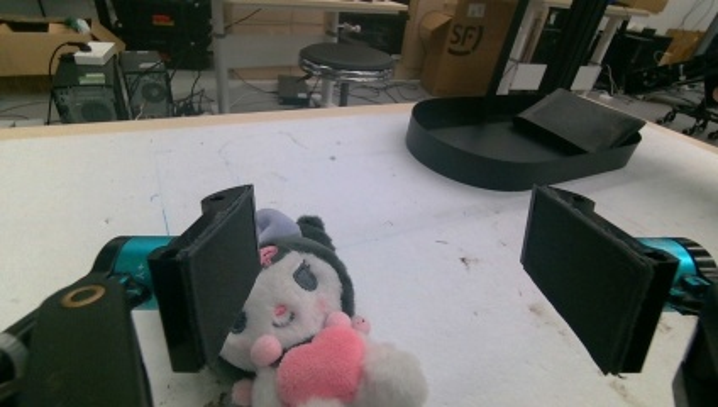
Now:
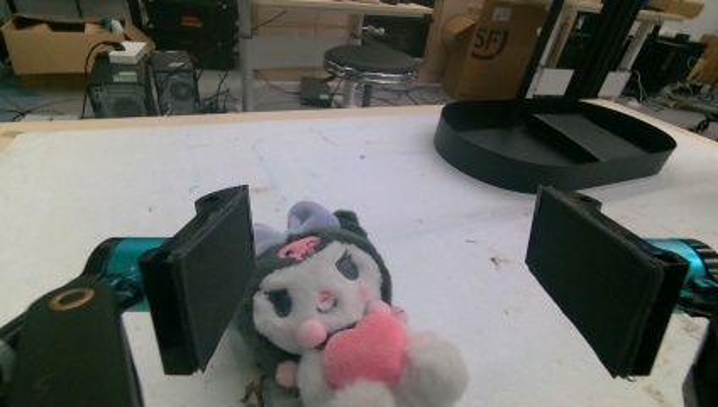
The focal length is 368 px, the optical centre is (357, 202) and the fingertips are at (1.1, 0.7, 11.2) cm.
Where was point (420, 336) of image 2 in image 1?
[378, 348]
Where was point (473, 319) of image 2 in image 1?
[441, 323]
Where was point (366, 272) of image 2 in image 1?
[325, 282]
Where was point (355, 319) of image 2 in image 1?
[313, 332]
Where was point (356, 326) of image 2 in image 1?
[312, 340]
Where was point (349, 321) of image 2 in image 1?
[307, 334]
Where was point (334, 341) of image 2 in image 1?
[288, 358]
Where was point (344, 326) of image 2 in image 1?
[301, 340]
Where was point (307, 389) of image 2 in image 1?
out of view
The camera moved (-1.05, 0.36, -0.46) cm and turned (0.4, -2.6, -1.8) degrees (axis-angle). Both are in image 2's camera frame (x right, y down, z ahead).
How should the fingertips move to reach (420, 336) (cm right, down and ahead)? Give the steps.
In image 1: (378, 348)
Lens distortion: small
Without the rotation = (378, 348) rotated by (-0.4, 2.6, 1.8) degrees = (390, 352)
Shift in x = 390 - 420 = -30 px
Pixels from centre = 390 - 357 = 33 px
Depth = (focal length * move right - pixels from centre * move ahead) / shift = (368 * (-1.05) - 33 * (-0.46)) / (-30) = (-386.4 - (-15.18)) / (-30) = -371.22 / (-30) = 12.4 cm
Right of the camera = (x - centre x) * depth / focal length = (420 - 357) * 12.4 / 368 = 2.1 cm
Down from the camera = (y - centre y) * depth / focal length = (336 - 202) * 12.4 / 368 = 4.5 cm
Offset = (right, down, depth) - fingertips = (2.1, 4.5, 12.4) - (1.1, 0.7, 11.2) = (1.0, 3.8, 1.2) cm
Would the fingertips close on that exact spot? no
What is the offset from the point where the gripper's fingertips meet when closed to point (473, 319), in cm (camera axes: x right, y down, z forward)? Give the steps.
In image 1: (441, 323)
Lens distortion: small
Without the rotation = (441, 323) rotated by (-0.4, 2.6, 1.8) degrees = (455, 330)
Shift in x = 455 - 473 = -18 px
Pixels from centre = 455 - 357 = 98 px
Depth = (focal length * move right - pixels from centre * move ahead) / shift = (368 * (-1.05) - 98 * (-0.46)) / (-18) = (-386.4 - (-45.08)) / (-18) = -341.32 / (-18) = 19.0 cm
Right of the camera = (x - centre x) * depth / focal length = (473 - 357) * 19.0 / 368 = 6.0 cm
Down from the camera = (y - centre y) * depth / focal length = (319 - 202) * 19.0 / 368 = 6.0 cm
Offset = (right, down, depth) - fingertips = (6.0, 6.0, 19.0) - (1.1, 0.7, 11.2) = (4.9, 5.3, 7.8) cm
Would the fingertips close on that exact spot? no
